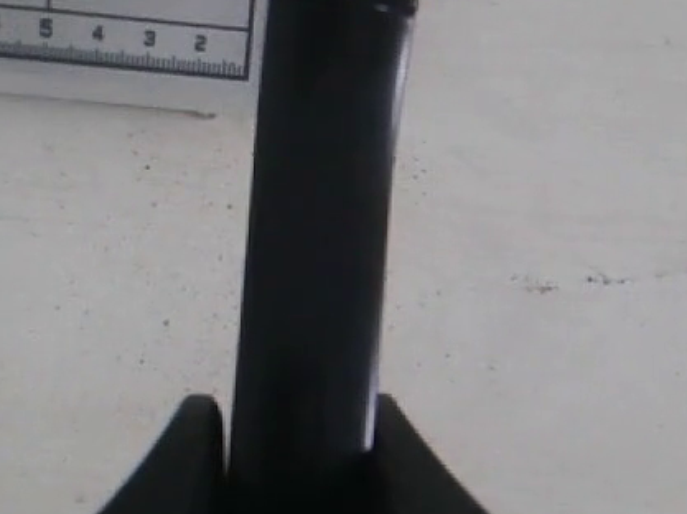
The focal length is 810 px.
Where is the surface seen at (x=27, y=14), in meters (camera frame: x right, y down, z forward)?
(-0.063, -0.048, 0.157)

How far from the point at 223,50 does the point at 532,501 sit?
0.436 ft

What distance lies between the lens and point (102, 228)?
0.20m

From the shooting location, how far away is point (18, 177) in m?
0.20

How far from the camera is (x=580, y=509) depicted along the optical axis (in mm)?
209

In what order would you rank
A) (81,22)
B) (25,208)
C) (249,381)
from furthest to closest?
(25,208)
(81,22)
(249,381)

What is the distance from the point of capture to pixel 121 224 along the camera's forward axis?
0.648 ft

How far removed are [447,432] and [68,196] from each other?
0.363ft

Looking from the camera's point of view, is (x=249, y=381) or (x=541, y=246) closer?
(x=249, y=381)

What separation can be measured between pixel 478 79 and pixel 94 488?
13.9 cm

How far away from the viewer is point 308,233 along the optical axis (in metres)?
0.09

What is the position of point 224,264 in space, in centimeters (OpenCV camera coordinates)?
(-2.9, 0.2, 20.0)

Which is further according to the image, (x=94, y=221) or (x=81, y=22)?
(x=94, y=221)

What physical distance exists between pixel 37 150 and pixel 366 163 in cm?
13.2

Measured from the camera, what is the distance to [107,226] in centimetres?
19.7

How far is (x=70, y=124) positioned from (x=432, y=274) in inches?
3.82

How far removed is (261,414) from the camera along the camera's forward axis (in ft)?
0.30

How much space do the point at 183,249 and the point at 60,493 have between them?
2.65 inches

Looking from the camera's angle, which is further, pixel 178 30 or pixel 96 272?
pixel 96 272

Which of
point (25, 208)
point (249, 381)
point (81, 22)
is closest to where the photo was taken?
point (249, 381)

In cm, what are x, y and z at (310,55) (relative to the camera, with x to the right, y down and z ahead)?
(-0.4, -2.2, 8.8)

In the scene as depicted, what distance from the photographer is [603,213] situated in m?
0.21

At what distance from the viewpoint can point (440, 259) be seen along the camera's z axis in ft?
0.67
